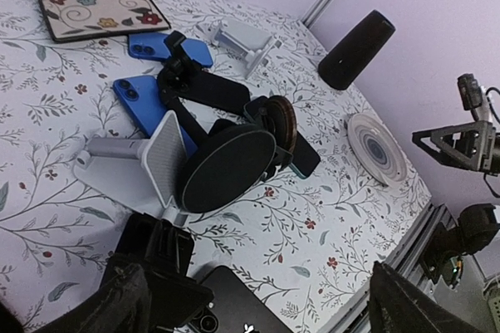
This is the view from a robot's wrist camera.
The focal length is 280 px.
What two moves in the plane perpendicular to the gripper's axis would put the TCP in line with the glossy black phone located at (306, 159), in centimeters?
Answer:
right: 7.4, down: 13.2
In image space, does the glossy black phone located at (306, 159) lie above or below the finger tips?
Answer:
above
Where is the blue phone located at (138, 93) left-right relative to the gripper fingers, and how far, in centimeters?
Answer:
left: 15.3
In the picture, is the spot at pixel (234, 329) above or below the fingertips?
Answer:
below
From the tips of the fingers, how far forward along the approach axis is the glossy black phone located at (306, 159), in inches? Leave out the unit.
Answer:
12.7
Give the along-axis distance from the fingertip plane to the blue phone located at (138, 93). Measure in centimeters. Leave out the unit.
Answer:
26.2
